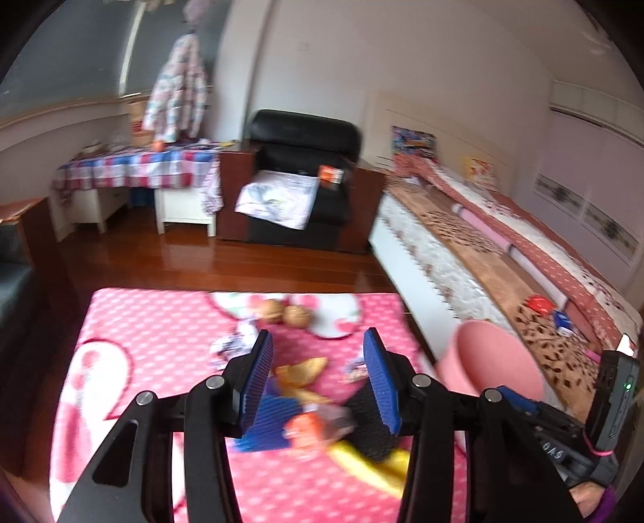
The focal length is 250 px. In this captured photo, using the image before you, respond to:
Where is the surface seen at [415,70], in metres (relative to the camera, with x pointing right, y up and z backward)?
(0.779, 1.667, -1.412)

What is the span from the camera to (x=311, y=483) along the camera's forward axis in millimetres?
179

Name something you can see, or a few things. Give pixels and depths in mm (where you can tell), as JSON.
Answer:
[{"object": "black foam net", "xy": [364, 419]}, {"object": "wooden floor", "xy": [242, 261], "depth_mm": 1287}, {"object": "blue net", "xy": [273, 426]}, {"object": "yellow wrapper", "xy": [385, 463], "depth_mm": 194}, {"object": "bed", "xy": [463, 249], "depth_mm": 763}, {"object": "pink spotted cloth", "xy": [160, 342], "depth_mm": 267}]

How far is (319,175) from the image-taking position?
156.7cm

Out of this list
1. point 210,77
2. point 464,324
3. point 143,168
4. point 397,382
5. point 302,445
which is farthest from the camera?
point 210,77

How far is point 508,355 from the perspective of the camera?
37.1cm

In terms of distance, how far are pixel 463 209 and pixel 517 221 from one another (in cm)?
33.0

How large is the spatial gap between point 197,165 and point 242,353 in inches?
48.77

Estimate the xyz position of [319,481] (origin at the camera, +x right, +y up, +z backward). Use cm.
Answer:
(-0.1, -20.7, -18.2)

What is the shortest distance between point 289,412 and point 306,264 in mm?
1176

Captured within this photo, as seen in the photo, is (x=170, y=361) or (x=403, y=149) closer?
(x=170, y=361)

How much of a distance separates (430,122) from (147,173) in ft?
6.723

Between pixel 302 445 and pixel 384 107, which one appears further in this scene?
pixel 384 107

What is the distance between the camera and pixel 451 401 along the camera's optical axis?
62 mm

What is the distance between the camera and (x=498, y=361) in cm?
38.7

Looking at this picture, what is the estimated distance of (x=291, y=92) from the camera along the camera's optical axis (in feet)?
4.936

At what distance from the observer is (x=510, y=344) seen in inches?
14.58

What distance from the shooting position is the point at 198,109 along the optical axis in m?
1.219
